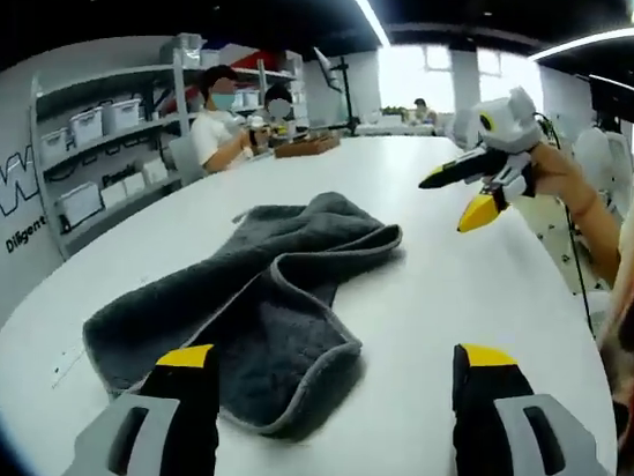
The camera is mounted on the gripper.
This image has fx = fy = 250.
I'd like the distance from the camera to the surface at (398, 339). About 0.6 feet
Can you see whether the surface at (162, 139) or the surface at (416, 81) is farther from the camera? The surface at (416, 81)
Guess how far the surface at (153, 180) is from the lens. About 6.5 feet
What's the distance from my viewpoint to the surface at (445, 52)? About 12.3 feet
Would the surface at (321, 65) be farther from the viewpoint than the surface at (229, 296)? Yes
